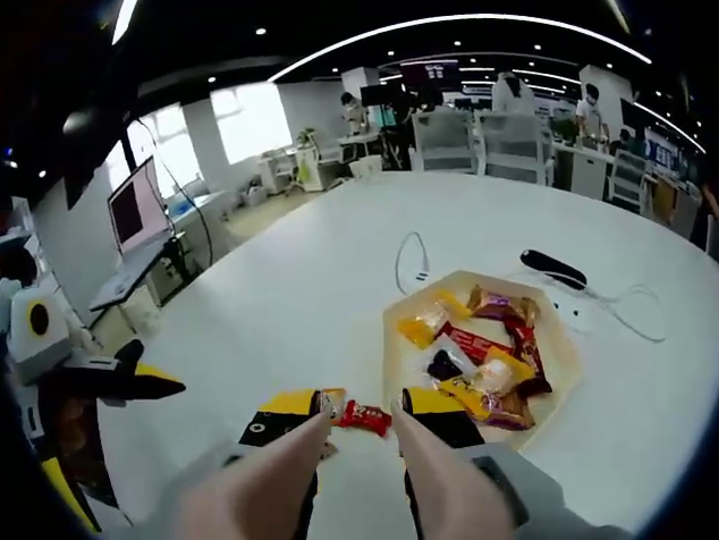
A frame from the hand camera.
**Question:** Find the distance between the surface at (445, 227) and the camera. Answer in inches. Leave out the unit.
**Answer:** 17.5

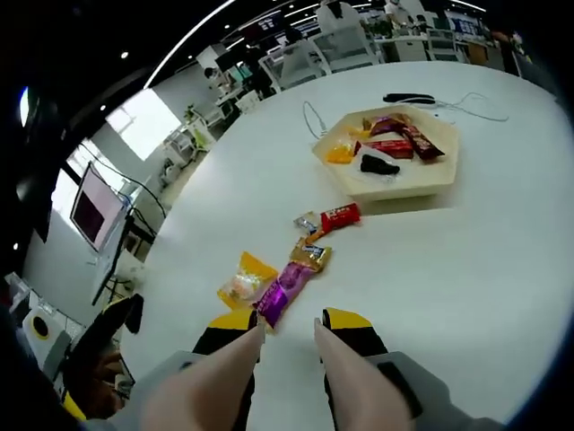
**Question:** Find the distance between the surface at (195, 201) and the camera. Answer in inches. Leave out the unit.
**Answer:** 17.3

